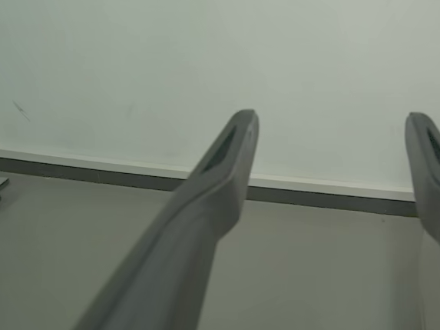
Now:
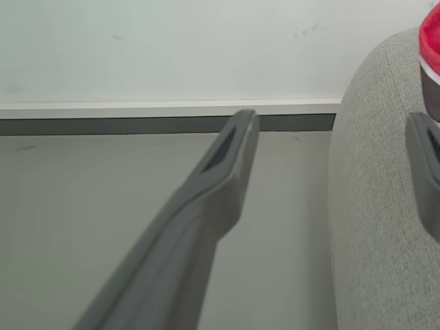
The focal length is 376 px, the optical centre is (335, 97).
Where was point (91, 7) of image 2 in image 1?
[249, 101]
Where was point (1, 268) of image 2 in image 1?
hidden
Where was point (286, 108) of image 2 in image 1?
[381, 191]
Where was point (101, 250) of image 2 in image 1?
[231, 291]
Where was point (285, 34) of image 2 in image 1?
[388, 131]
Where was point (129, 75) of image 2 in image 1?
[263, 152]
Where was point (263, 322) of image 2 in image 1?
out of view
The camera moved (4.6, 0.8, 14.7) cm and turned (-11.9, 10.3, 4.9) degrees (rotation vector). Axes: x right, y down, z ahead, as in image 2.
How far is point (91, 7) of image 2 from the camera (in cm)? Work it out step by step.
Match in image 1: (249, 101)
Lens distortion: small
Without the rotation = (249, 101) rotated by (11.9, -10.3, -4.9) degrees = (169, 31)
Shift in x = 169 - 91 = 78 px
Pixels from centre = 169 - 335 = -166 px
Depth = (focal length * move right - pixels from centre * move ahead) / shift = (376 * 4.6 - (-166) * 14.7) / 78 = (1729.6 - (-2440.2)) / 78 = 4169.8 / 78 = 53.5 cm
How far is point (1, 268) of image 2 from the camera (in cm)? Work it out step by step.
Match in image 1: hidden, so can't triangulate
Depth by eye: about 46.2 cm
